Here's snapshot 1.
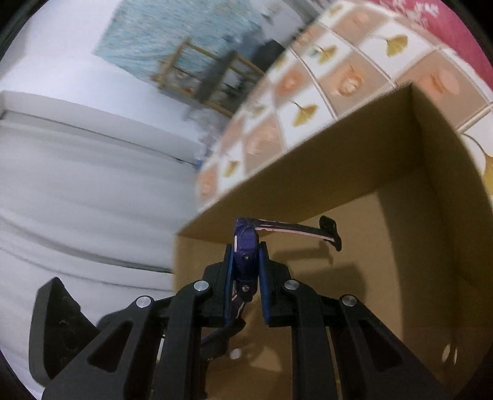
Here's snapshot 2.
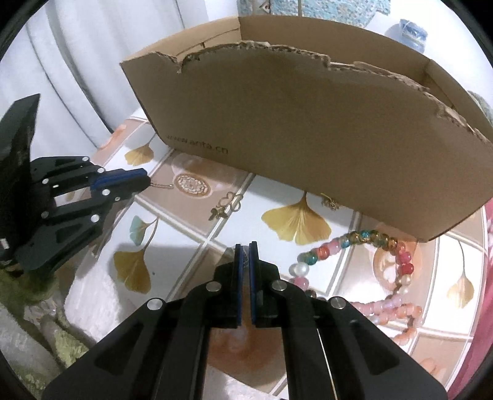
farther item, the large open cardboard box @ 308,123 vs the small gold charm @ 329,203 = the small gold charm
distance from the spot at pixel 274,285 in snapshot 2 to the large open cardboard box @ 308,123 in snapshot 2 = 0.08 m
